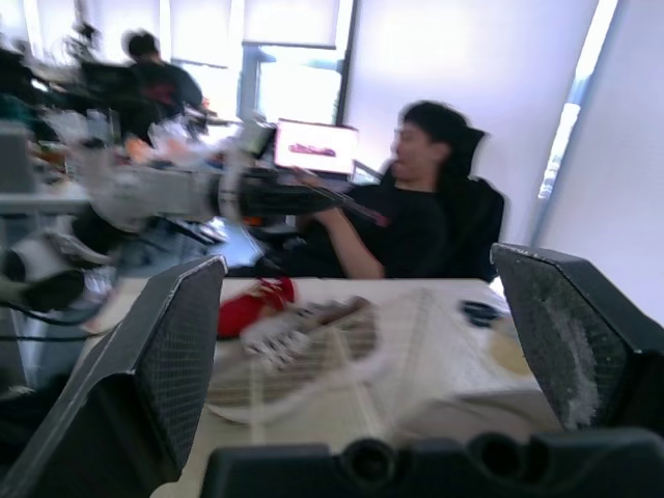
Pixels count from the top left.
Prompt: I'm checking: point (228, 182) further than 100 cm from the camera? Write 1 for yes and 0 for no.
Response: 0

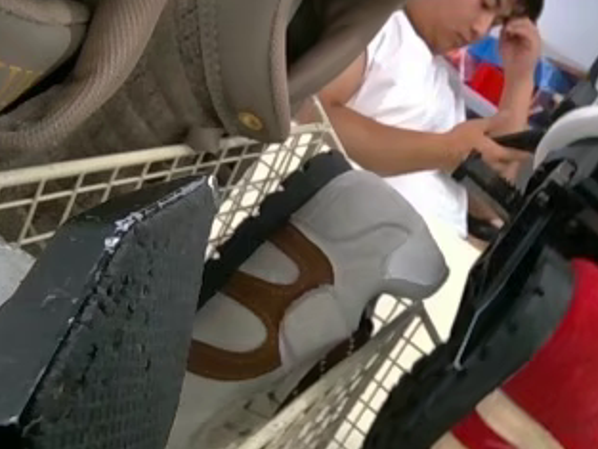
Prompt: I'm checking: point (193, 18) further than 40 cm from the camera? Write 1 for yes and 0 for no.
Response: 0

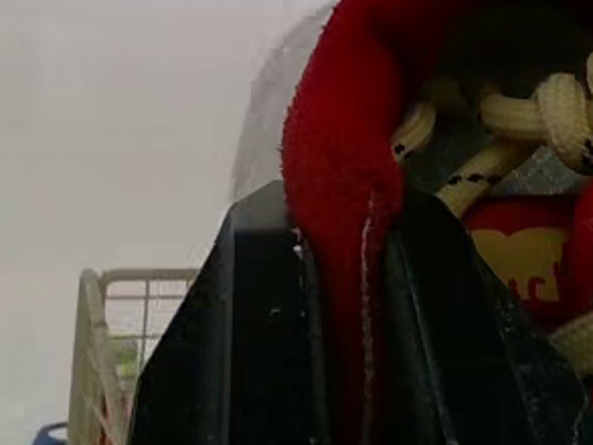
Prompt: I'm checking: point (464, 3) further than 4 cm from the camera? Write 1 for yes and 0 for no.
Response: 1

